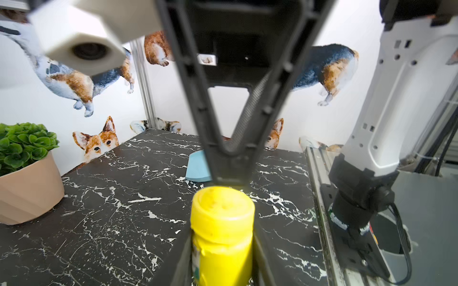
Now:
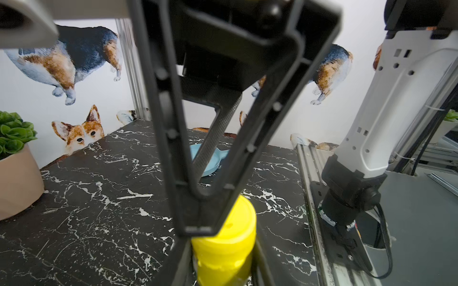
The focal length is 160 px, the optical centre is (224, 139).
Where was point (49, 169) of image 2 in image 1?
[69, 176]
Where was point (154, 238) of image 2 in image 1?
[162, 239]
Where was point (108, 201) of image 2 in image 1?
[120, 205]
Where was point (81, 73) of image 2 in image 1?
[98, 87]
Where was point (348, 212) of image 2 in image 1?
[361, 214]
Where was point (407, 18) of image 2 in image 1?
[404, 8]
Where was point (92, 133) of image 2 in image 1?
[108, 142]
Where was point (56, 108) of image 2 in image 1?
[76, 120]
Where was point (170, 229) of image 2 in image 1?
[177, 231]
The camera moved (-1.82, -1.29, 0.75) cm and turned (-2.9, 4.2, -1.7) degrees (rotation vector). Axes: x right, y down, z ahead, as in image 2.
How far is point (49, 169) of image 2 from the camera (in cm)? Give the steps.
Match in image 1: (69, 176)
Lens distortion: small
Without the rotation = (69, 176) rotated by (2.9, -4.2, 1.7) degrees = (45, 165)
Shift in x = 45 - 49 = -4 px, too small to triangulate
Estimated depth ≈ 44.2 cm
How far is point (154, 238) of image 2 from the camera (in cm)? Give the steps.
Match in image 1: (162, 239)
Lens distortion: small, but non-square pixels can throw off triangulation
Estimated depth ≈ 30.7 cm
